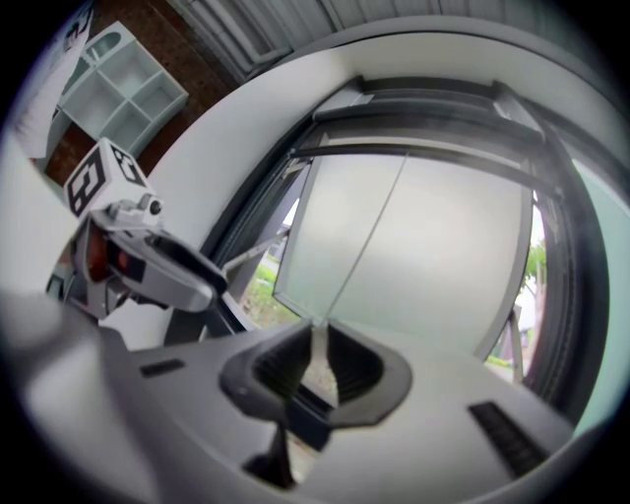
[request] In terms of distance from the camera, does the spot at pixel (266, 271) exceed the spot at pixel (280, 149)? Answer yes or no.
[reply] Yes.
[request] Find the depth of the spot at pixel (346, 354).
[reply] 0.076 metres.
[request] I need the depth offset of the spot at pixel (294, 209) relative to the spot at pixel (422, 255), please.
[reply] 0.205 metres.
